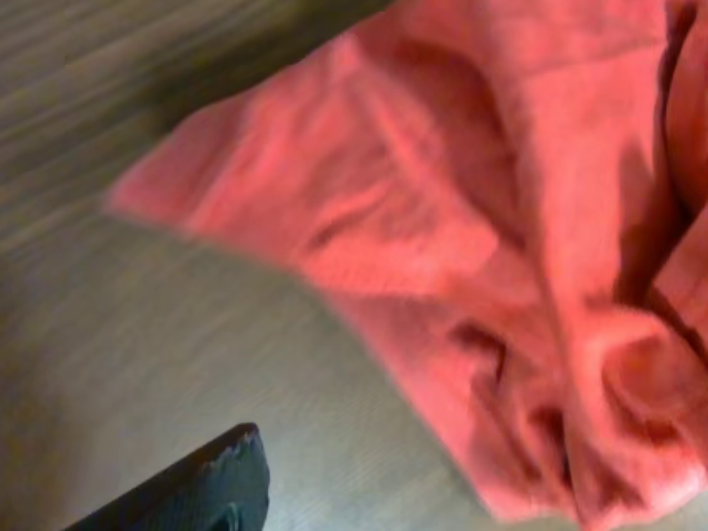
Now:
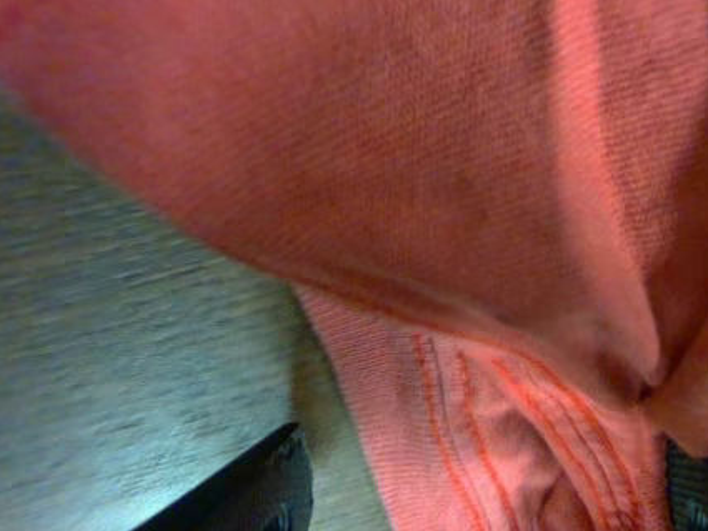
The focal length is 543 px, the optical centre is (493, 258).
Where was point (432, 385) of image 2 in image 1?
[405, 329]
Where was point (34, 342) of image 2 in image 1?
[211, 368]
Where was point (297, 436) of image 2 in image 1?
on the gripper
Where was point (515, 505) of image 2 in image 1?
[472, 379]
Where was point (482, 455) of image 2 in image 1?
[443, 357]
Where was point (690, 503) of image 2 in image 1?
on the gripper
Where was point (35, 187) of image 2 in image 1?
[195, 294]
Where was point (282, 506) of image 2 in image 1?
on the gripper
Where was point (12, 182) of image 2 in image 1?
[185, 295]
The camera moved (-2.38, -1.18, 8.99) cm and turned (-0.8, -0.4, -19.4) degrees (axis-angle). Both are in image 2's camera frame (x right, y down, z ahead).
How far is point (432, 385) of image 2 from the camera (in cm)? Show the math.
In image 1: (405, 329)
Lens distortion: small
Corrected for the turn = (405, 329) rotated by (0.8, 0.4, 19.4) degrees = (392, 289)
Disparity in y = 289 - 385 = -96 px
Pixels from centre = 289 - 258 = 31 px
Depth = (focal length × move down - pixels from centre × move ahead) / disparity = (543 × (-1.18) - 31 × 8.99) / (-96) = (-640.74 - 278.69) / (-96) = -919.43 / (-96) = 9.6 cm
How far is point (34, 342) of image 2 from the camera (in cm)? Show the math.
In image 1: (211, 368)
Lens distortion: too large to triangulate
Depth ≈ 8.3 cm
